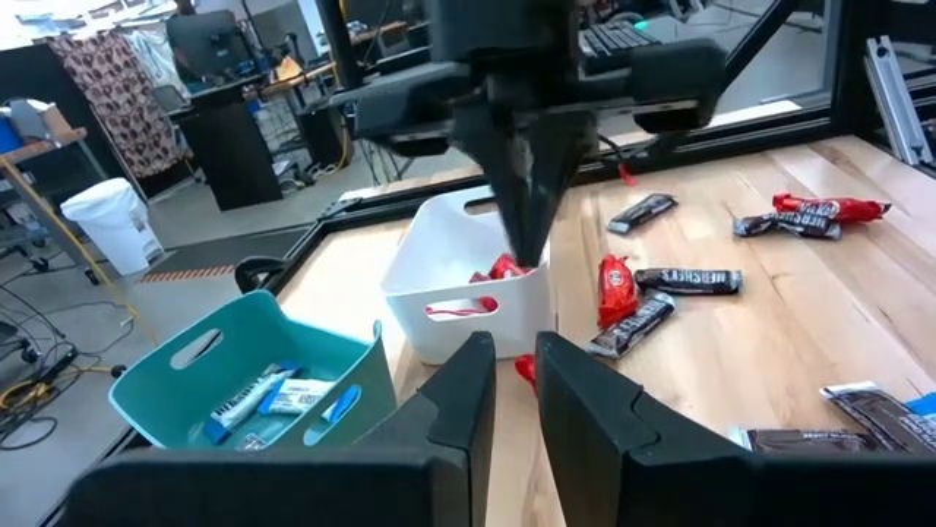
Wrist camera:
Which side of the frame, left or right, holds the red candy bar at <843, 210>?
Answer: right
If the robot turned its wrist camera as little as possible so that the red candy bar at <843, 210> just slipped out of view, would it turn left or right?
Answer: left
